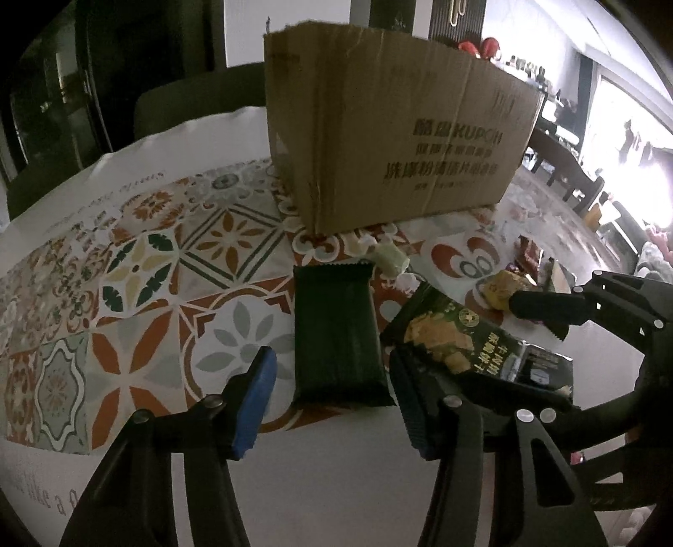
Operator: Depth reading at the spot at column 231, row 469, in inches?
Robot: 3.9 inches
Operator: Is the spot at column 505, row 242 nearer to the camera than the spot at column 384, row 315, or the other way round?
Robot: The spot at column 384, row 315
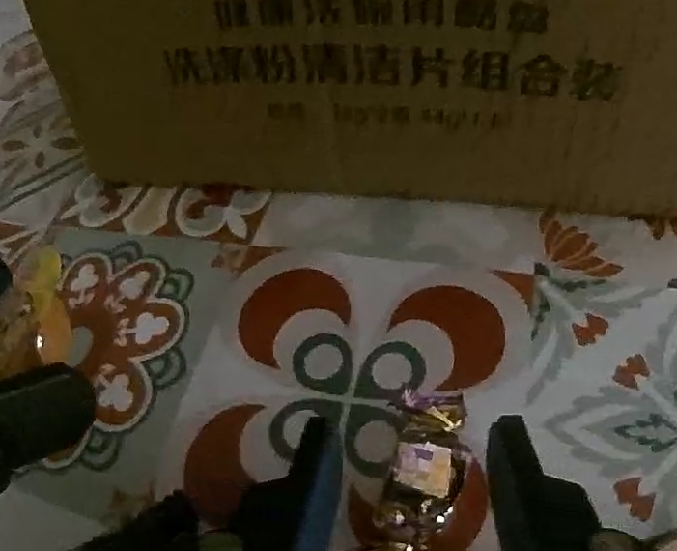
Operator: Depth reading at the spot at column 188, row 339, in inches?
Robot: 6.8 inches
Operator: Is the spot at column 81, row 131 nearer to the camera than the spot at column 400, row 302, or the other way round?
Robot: The spot at column 400, row 302
